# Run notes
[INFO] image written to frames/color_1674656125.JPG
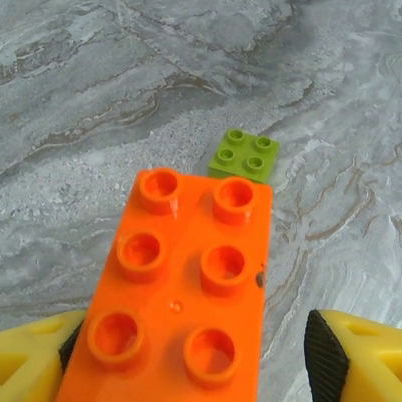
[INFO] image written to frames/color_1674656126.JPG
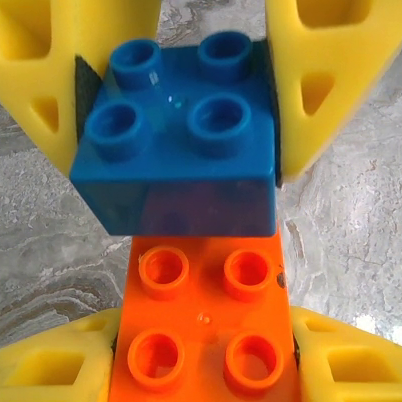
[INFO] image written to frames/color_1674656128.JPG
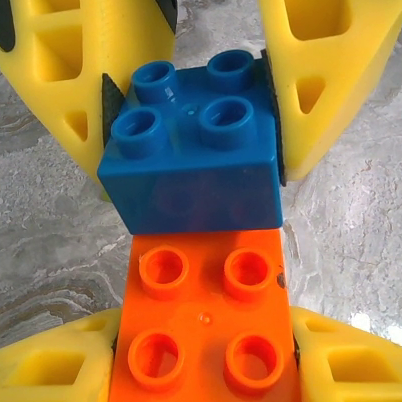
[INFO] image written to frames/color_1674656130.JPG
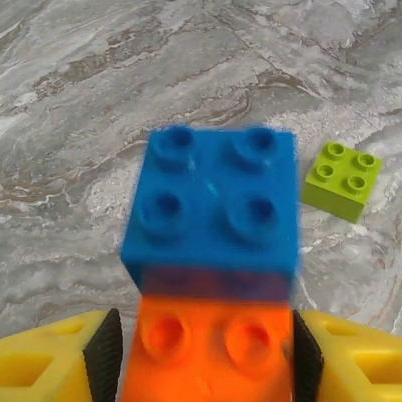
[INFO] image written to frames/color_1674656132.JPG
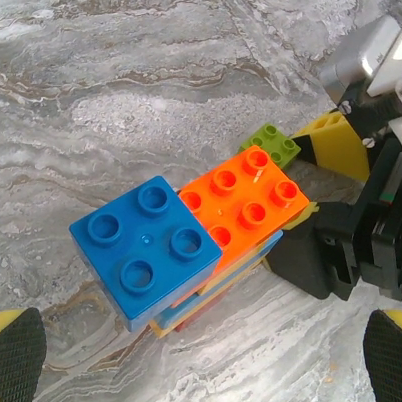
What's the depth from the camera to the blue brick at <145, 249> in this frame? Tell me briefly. The blue brick at <145, 249> sits 10.8 cm from the camera.
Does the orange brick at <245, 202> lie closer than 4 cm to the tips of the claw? No
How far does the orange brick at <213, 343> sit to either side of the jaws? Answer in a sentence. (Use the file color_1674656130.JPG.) The left-right offset of the orange brick at <213, 343> with respect to the end effector is 0.2 cm right.
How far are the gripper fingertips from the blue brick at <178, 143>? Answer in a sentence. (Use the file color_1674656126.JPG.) The Euclidean distance from the gripper fingertips to the blue brick at <178, 143> is 5.3 cm.
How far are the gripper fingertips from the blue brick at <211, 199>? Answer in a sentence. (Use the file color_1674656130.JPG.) The blue brick at <211, 199> lies roughly 3.8 cm from the fingertips.
